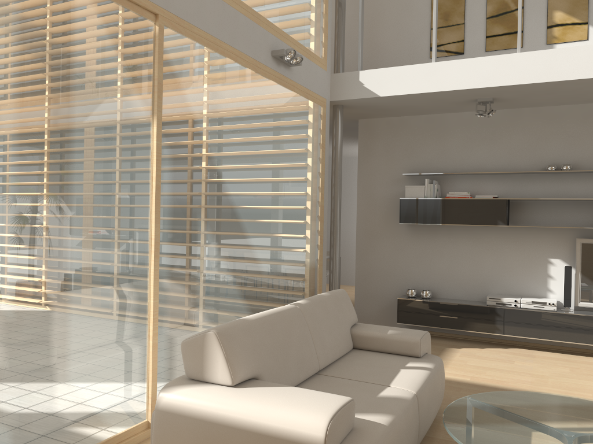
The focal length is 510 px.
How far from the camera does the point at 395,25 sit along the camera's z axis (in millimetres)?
6484

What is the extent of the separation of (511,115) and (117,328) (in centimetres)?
490

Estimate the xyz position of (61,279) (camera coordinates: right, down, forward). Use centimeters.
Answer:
(-121, 30, 264)

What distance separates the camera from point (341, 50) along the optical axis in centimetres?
585

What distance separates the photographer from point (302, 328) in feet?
10.4

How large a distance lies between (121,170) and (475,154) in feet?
14.5

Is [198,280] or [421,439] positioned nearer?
[421,439]

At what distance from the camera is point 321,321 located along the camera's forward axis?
135 inches

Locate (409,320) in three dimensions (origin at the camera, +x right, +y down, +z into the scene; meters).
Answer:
(1.34, 1.17, 6.10)

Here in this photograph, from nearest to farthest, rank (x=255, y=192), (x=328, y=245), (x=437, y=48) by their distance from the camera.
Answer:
(x=255, y=192) → (x=437, y=48) → (x=328, y=245)

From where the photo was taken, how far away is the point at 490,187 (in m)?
5.98

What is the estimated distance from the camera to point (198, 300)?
11.9 feet

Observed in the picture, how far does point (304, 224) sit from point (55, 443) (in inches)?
121

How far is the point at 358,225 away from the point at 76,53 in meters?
4.56

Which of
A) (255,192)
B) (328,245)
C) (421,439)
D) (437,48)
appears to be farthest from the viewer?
(328,245)

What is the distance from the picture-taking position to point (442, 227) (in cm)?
623

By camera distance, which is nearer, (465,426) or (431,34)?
(465,426)

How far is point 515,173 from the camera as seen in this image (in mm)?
5736

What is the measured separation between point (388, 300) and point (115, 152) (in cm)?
443

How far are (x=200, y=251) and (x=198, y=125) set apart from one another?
88 centimetres

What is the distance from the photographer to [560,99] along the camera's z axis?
540cm

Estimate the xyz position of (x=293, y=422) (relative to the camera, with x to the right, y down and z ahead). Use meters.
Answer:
(-0.01, 0.85, 2.16)

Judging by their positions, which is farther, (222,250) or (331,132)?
(331,132)
